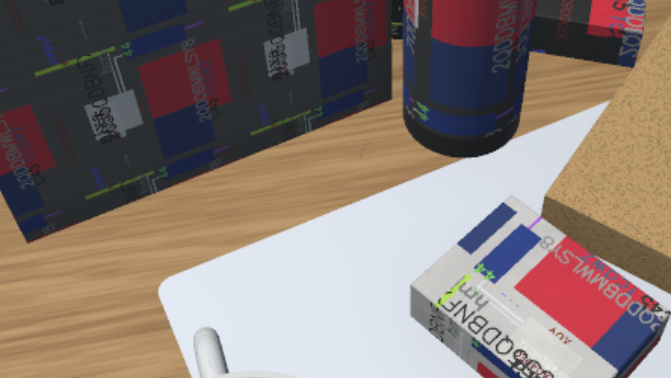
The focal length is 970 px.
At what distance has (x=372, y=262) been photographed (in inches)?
18.67

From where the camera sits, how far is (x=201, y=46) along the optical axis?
44.9 cm

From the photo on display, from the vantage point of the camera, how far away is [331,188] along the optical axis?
0.51 metres

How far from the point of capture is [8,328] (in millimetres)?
467

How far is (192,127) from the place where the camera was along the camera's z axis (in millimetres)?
486

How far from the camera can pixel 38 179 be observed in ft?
1.53

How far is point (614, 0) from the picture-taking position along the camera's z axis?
0.54 metres

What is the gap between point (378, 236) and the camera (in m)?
0.48

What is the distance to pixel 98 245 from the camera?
0.49 meters
